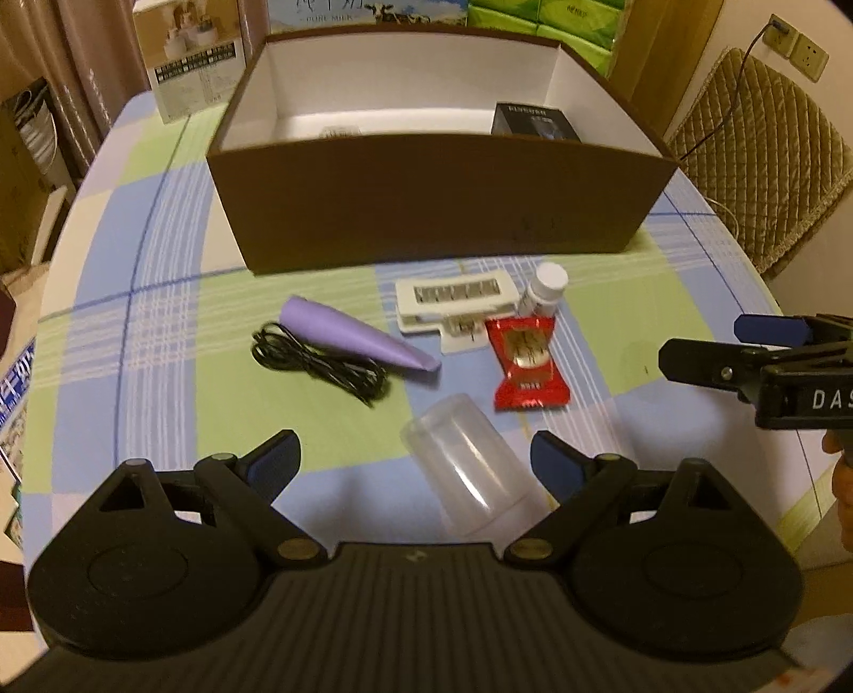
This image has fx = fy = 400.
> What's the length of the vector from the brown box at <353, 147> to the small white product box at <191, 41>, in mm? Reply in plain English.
Roughly 367 millimetres.
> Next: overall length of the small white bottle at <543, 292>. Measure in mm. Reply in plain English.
It's 39 millimetres long.
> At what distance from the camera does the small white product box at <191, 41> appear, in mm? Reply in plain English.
Its depth is about 323 millimetres.
